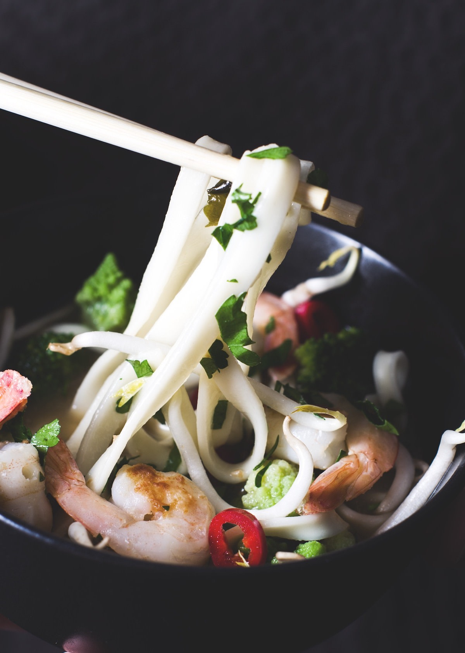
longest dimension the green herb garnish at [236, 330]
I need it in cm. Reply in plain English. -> It measures roughly 2.1 cm.
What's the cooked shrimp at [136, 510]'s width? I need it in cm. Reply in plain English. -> Best guess: 2.7 cm.
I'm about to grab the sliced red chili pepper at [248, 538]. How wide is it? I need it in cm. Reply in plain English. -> I'd say 1.8 cm.
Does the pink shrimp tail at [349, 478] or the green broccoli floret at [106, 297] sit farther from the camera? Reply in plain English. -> The green broccoli floret sits farther back.
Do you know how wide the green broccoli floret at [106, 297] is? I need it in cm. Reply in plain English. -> It's about 2.4 cm across.
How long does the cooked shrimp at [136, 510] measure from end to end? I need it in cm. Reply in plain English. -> around 5.2 cm
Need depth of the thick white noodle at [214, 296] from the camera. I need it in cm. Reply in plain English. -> I'd estimate 28.3 cm.
